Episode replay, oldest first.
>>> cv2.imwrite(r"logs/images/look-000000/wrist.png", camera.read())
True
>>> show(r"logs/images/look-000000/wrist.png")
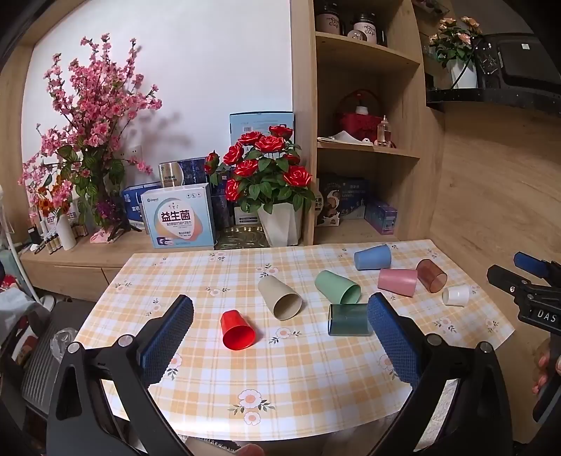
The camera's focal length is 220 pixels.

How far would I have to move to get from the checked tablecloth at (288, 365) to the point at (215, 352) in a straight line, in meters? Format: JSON {"result_m": 0.144}
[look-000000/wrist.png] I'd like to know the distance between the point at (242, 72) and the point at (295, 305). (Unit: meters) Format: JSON {"result_m": 0.970}
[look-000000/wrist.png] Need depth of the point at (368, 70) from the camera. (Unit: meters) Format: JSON {"result_m": 0.700}
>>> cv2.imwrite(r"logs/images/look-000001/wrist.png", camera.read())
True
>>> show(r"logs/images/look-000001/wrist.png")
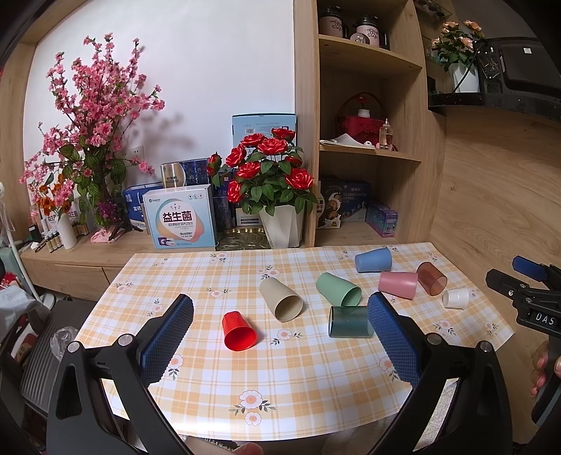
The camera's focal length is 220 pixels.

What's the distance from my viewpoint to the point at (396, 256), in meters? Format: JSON {"result_m": 0.705}
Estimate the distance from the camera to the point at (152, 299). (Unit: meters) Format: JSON {"result_m": 0.499}
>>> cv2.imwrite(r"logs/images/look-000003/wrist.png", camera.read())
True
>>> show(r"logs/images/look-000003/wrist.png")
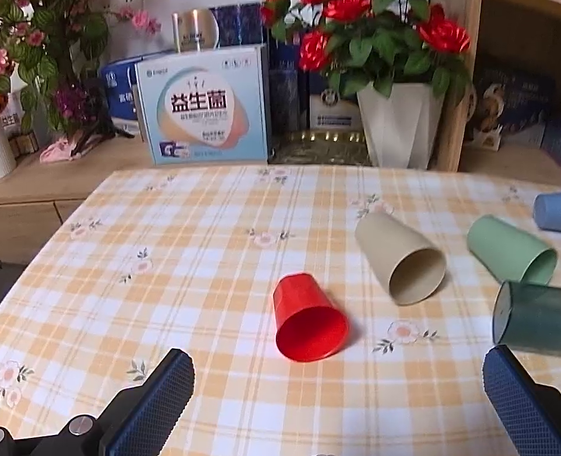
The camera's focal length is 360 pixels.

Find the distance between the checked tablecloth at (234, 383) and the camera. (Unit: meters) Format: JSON {"result_m": 0.303}
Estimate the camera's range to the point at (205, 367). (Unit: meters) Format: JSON {"result_m": 0.319}
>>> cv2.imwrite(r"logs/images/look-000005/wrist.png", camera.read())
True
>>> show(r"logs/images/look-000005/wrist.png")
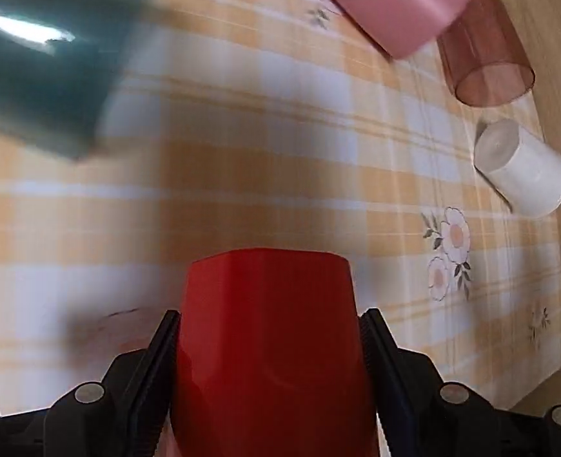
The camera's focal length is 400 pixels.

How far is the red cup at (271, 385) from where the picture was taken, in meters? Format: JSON {"result_m": 0.078}
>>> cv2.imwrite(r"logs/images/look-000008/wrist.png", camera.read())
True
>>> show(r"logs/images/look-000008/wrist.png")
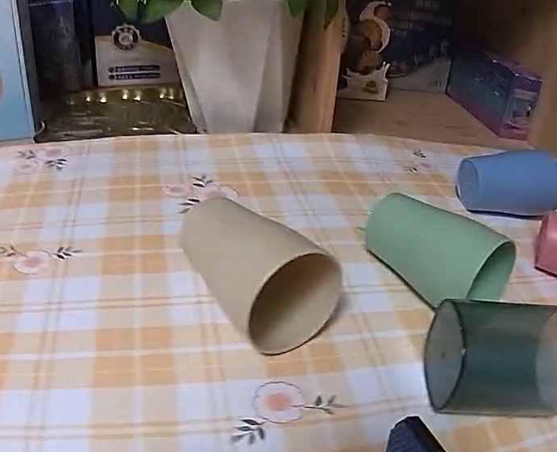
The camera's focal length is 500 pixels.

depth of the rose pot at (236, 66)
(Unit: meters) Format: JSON {"result_m": 0.543}
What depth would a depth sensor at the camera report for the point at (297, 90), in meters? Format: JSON {"result_m": 0.617}
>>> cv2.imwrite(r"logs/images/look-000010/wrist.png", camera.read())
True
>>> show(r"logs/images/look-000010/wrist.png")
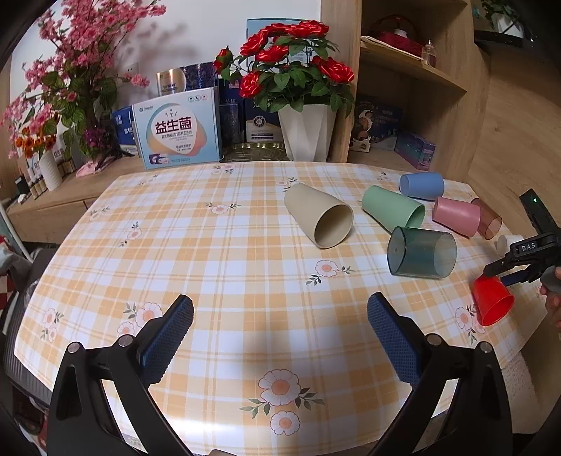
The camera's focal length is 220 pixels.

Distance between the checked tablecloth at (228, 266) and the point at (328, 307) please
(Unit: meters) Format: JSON {"result_m": 0.142}
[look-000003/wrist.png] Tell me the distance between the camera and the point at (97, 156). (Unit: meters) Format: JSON {"result_m": 0.891}
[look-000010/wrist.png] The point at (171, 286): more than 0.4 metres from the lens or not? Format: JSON {"result": false}
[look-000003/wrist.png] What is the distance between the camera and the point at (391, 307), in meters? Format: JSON {"result_m": 0.361}
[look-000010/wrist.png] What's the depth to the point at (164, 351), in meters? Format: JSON {"result_m": 0.072}
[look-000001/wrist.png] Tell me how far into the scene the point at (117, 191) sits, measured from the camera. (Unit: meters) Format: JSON {"result_m": 0.878}
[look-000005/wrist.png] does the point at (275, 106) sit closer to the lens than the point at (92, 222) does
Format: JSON {"result": false}
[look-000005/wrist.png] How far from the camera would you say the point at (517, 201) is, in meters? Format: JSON {"result_m": 0.278}
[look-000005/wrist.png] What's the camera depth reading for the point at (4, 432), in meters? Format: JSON {"result_m": 0.061}
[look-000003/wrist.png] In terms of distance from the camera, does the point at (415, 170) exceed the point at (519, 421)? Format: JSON {"result": true}
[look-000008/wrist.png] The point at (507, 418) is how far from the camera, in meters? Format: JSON {"result_m": 0.284}
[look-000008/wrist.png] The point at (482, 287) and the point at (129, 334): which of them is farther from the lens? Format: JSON {"result": "point at (482, 287)"}
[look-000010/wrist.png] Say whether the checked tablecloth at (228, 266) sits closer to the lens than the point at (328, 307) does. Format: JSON {"result": false}
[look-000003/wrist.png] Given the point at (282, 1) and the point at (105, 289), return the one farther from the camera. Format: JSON {"result": "point at (282, 1)"}
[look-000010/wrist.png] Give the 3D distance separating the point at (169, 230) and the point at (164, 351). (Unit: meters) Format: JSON {"result_m": 0.305}
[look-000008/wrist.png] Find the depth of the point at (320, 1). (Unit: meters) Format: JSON {"result_m": 0.464}
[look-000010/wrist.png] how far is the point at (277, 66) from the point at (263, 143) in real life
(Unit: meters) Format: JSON {"result_m": 0.377}
